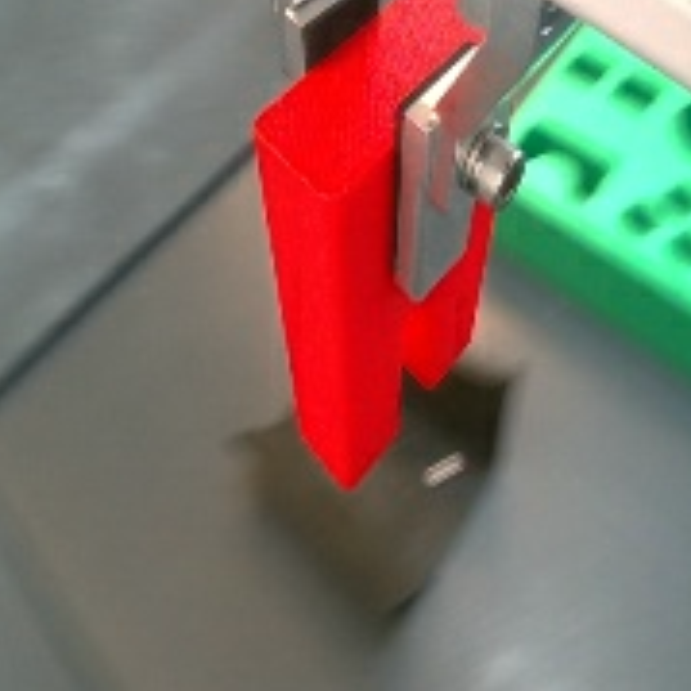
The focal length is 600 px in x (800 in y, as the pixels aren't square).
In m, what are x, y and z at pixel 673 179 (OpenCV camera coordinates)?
(0.217, -0.082, 0.392)

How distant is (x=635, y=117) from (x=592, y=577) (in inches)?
9.65

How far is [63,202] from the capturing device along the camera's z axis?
44.8 centimetres

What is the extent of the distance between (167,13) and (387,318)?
1.367ft

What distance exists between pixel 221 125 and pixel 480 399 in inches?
11.41

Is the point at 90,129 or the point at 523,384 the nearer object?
the point at 523,384

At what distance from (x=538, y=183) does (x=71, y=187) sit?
339mm

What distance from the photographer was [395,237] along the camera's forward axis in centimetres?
13.8

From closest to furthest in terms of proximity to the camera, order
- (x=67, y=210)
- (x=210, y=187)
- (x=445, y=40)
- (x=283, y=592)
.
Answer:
1. (x=445, y=40)
2. (x=283, y=592)
3. (x=67, y=210)
4. (x=210, y=187)

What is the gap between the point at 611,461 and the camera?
1.191 feet

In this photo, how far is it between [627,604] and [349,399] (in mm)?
240

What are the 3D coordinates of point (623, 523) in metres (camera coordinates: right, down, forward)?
(0.160, 0.077, 0.345)

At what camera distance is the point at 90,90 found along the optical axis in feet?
1.507

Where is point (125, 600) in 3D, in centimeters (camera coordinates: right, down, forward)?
(-12.8, 11.1, 35.3)

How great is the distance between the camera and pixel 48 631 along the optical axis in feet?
1.124

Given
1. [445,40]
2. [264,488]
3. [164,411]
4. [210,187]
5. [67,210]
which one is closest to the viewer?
[445,40]

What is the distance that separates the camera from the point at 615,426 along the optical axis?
0.373m

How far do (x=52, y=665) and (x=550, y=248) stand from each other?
0.358 meters

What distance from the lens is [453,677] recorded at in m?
0.318

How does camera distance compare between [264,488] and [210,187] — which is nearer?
[264,488]

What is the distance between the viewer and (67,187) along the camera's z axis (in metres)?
0.449

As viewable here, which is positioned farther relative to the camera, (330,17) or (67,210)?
(67,210)

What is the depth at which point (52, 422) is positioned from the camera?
41.2 centimetres
